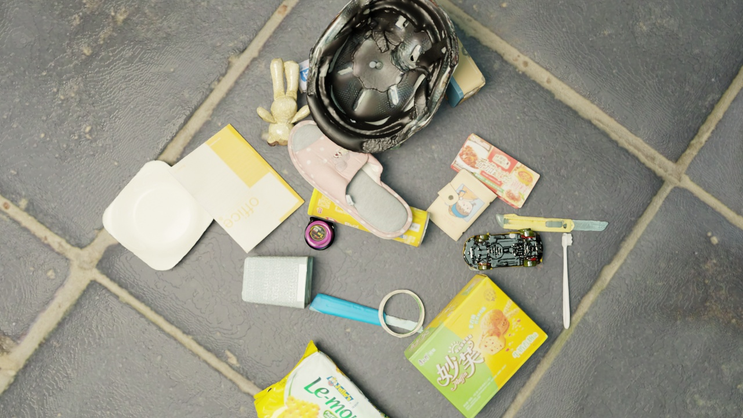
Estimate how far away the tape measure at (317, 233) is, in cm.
98.0
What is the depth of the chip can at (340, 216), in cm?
97.0
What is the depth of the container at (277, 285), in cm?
95.0
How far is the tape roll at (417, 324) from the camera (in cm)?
98.2
